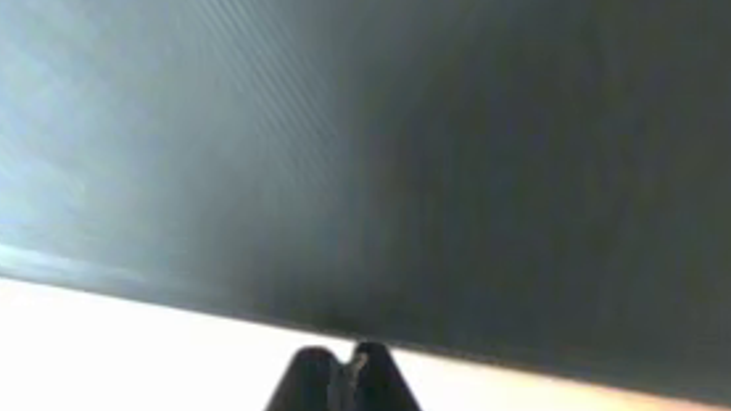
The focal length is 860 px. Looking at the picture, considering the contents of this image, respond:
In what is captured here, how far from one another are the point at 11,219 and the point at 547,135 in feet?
0.397

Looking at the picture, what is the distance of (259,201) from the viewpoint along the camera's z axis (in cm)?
19.0

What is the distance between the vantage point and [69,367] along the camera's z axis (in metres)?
0.193

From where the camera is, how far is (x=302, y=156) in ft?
0.621

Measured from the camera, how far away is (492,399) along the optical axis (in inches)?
7.52

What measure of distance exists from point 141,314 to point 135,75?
54 mm

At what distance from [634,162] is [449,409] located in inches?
2.62

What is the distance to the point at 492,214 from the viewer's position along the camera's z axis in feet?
0.620

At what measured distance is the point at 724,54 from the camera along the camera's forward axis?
185mm

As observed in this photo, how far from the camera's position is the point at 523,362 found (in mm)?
191

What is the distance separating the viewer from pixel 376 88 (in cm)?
18.8

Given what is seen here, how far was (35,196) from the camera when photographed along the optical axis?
0.629 feet

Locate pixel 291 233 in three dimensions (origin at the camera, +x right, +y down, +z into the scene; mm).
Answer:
(-16, 6, 190)

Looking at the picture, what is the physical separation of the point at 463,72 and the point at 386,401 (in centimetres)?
11.6

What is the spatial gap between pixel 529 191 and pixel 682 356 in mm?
47

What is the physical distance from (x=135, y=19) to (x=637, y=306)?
0.416 feet

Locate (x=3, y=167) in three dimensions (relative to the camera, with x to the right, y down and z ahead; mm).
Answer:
(-82, -9, 191)

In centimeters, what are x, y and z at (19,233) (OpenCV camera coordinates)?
(-7.8, 0.6, 19.2)
